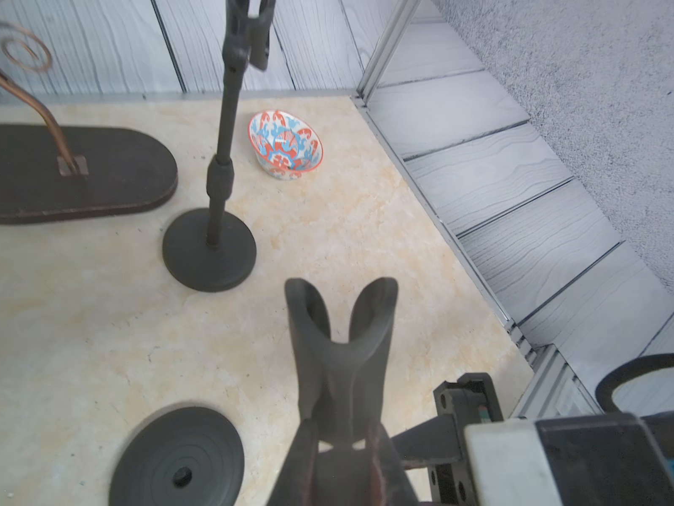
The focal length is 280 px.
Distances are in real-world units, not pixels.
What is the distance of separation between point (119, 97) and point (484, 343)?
2.332 feet

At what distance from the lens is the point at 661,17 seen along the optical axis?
39.7 cm

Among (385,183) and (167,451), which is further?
(385,183)

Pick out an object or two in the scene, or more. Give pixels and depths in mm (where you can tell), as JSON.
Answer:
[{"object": "forked microphone clip", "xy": [343, 377]}, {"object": "desk", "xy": [29, 328], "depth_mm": 268}, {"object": "patterned bowl", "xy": [286, 144], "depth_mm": 506}, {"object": "upright stand", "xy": [221, 175], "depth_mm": 273}]

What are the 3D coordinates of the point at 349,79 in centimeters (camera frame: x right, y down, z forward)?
(2.9, -39.0, 71.0)

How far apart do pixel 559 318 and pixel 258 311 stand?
60.5cm

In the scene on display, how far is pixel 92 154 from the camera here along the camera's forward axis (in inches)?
13.86

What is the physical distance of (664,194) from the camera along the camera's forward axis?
437mm

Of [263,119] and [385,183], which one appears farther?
[385,183]

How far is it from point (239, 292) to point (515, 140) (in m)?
0.56

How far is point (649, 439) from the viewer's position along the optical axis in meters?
0.07

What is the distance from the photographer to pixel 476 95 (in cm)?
58.1

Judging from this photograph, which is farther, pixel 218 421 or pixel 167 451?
pixel 218 421

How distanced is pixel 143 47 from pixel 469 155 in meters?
0.60

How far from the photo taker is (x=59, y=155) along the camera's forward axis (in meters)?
0.34

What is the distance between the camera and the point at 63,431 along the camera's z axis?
9.68 inches

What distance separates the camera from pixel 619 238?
1.603 ft

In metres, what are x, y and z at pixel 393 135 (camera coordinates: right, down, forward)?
(0.143, -0.274, 0.730)
